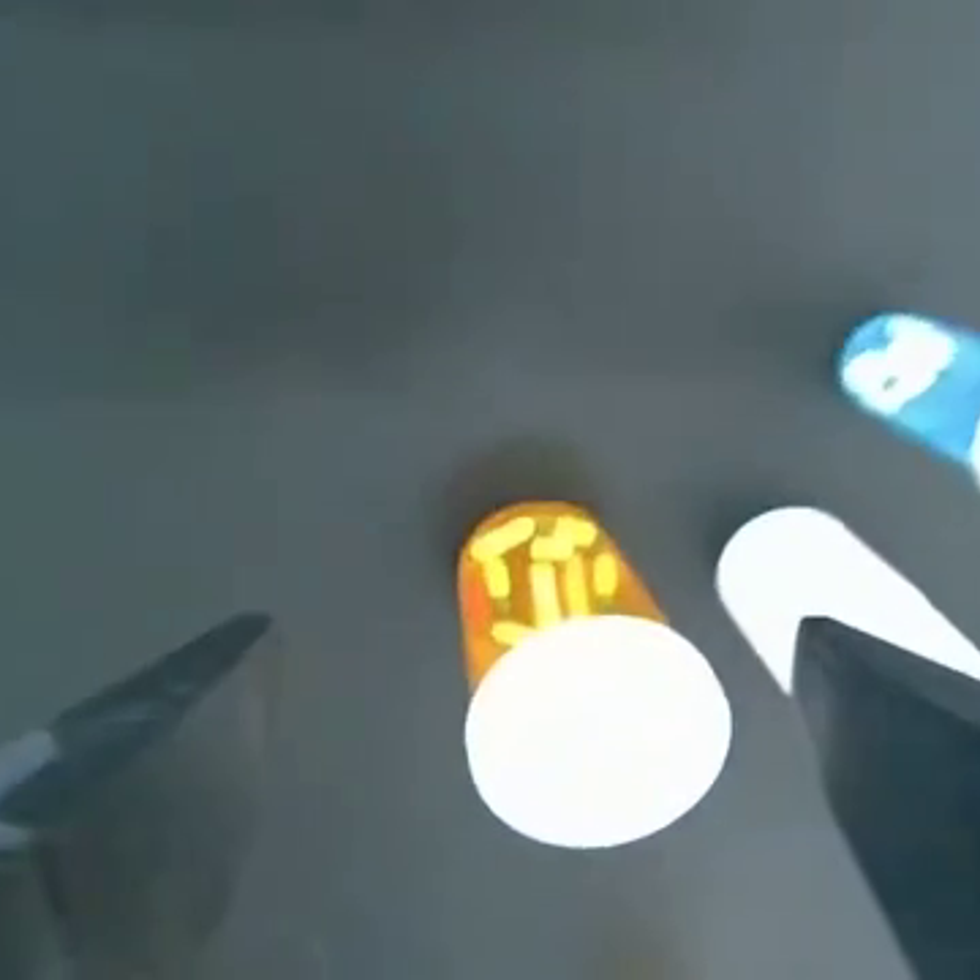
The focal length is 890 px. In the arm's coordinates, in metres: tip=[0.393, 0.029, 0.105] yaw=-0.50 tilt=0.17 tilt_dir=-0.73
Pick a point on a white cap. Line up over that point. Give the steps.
White cap: pixel (600, 706)
Where the gripper would land: (433, 421)
Offset right in the picture ≈ 0.019 m
Offset up in the picture ≈ -0.032 m
Picture right, in the arm's axes = (cos(yaw), sin(yaw)) = (cos(-0.50), sin(-0.50)) = (0.878, -0.479)
Picture up, in the arm's axes = (-sin(yaw), cos(yaw)) = (0.479, 0.878)
Move = offset right × picture right + offset up × picture up = 0.019 × (0.878, -0.479) + (-0.032) × (0.479, 0.878) = (0.001, -0.037) m
Goal = tip + move = (0.393, 0.029) + (0.001, -0.037) = (0.394, -0.008) m
Length of the move = √(0.001² + (-0.037)²) = 0.037 m
Lined up before the move (within 0.02 m)? 0.037 ≥ 0.02, so no
